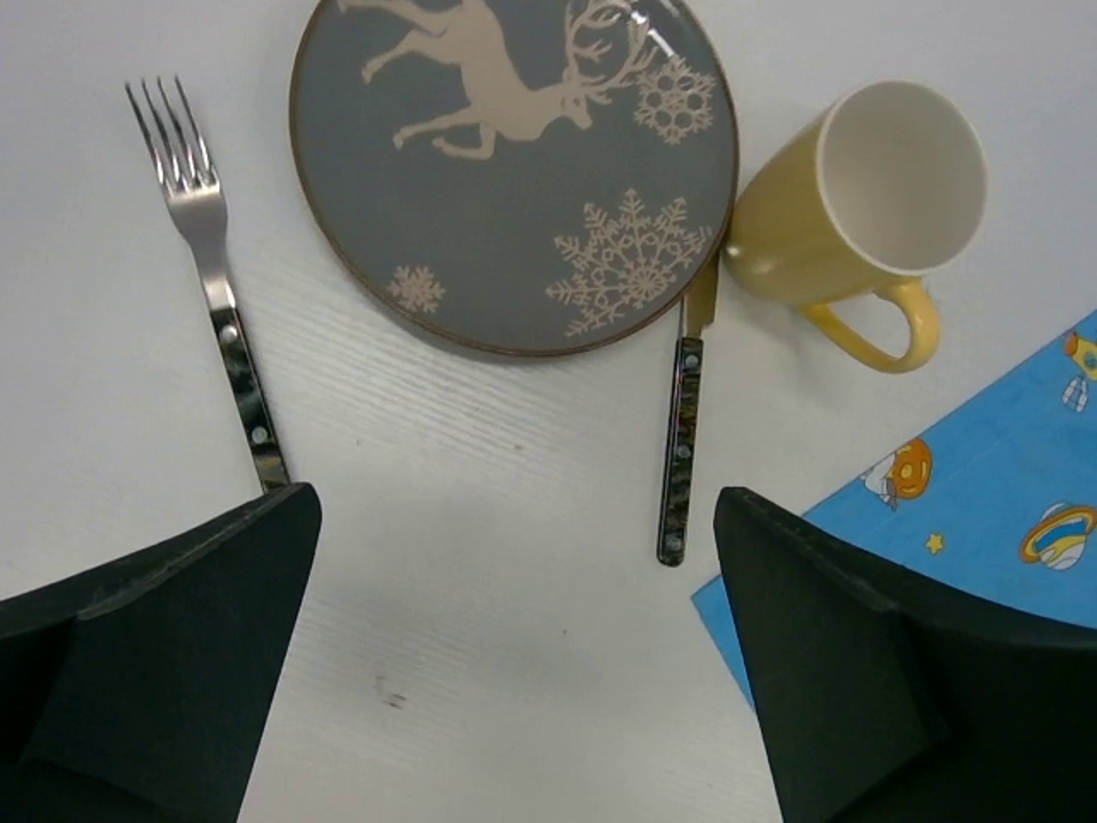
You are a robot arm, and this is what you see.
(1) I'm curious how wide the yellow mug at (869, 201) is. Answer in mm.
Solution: ~81 mm
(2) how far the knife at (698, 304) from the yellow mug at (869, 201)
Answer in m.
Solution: ~0.090 m
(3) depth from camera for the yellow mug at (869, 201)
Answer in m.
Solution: ~0.304 m
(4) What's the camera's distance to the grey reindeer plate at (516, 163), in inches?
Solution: ~12.8 in
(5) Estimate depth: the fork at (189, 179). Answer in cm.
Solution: ~29.8 cm
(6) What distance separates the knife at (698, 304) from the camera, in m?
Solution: ~0.345 m
